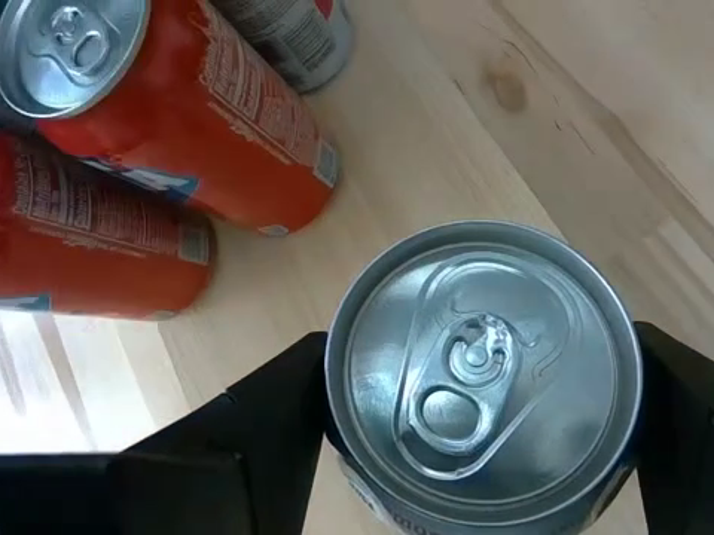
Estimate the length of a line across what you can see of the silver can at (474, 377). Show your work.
Real size: about 5.4 cm
Opposite edges: (328, 379), (641, 376)
Size in the image = sqrt((641 - 328)^2 + (379 - 376)^2) = 313 px
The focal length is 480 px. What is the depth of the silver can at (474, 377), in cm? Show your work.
Depth = focal length * real size / size in the image = 480 * 5.4 / 313 = 8.3 cm
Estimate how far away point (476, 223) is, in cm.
9.4
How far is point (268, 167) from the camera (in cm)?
18.0
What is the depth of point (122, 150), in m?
0.14
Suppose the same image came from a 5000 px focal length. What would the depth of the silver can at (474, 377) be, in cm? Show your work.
Depth = focal length * real size / size in the image = 5000 * 5.4 / 313 = 86.3 cm
